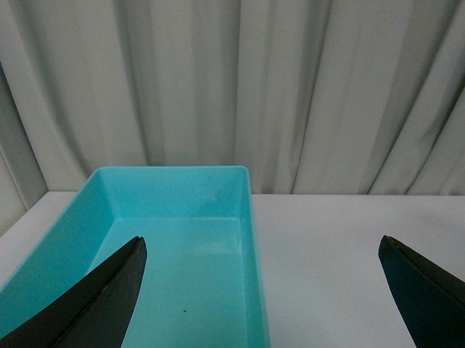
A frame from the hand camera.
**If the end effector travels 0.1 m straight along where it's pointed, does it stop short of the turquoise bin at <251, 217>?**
Yes

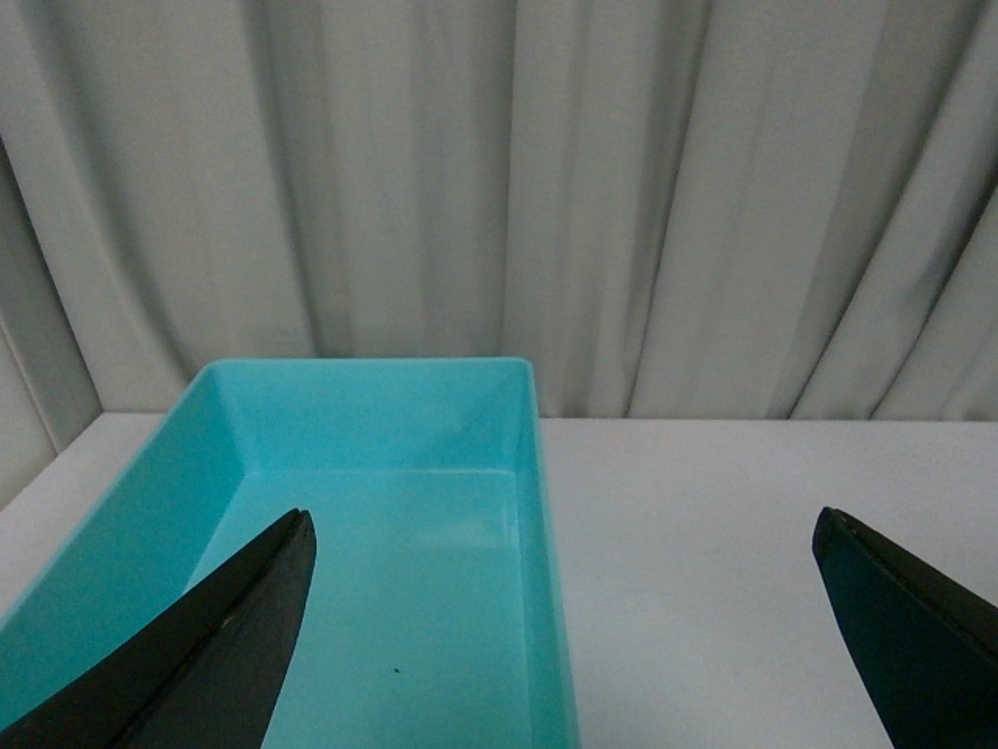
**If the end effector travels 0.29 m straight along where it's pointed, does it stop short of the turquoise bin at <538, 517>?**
No

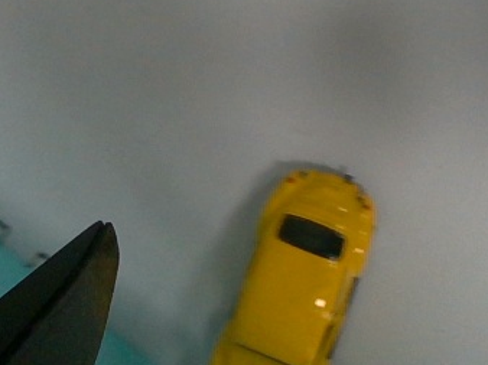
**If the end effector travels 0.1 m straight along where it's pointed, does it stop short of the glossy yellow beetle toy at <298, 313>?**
No

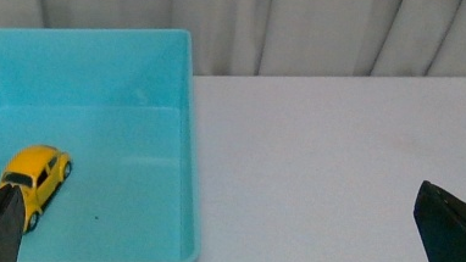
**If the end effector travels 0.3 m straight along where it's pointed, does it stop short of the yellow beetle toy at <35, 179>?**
No

